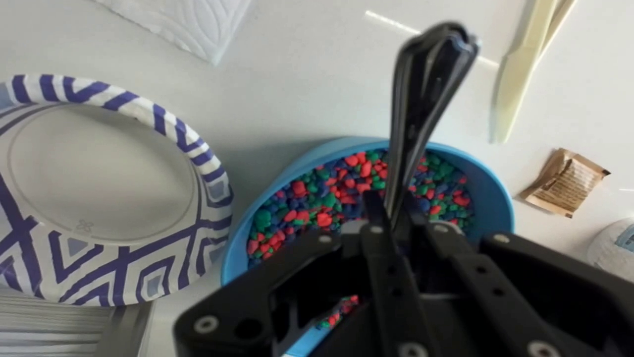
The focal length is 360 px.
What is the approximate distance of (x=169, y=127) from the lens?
0.581 feet

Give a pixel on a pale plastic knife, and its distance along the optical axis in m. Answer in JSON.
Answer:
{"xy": [515, 84], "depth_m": 0.232}

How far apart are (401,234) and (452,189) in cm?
8.8

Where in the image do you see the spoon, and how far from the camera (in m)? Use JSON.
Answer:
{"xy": [426, 94], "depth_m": 0.126}

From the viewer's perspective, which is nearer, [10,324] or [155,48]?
[155,48]

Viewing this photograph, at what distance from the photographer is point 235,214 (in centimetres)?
25.7

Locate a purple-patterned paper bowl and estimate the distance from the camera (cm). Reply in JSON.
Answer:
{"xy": [207, 188], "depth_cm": 20.4}

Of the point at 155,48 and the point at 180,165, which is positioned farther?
the point at 180,165

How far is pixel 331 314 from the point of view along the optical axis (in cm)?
12.3

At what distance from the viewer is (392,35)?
207mm

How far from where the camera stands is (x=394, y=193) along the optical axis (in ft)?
0.499

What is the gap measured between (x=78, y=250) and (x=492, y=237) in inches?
9.70

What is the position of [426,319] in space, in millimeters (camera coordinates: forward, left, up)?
(77, -23, -30)

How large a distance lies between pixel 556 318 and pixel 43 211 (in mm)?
270

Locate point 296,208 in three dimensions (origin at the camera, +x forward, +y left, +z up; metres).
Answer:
(0.213, 0.013, -0.017)

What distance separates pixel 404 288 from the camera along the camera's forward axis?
9.0 cm

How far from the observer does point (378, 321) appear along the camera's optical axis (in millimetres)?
77

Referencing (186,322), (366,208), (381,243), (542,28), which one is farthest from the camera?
(542,28)

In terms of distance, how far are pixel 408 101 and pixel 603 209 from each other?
0.974 feet

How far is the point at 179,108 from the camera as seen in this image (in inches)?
8.28
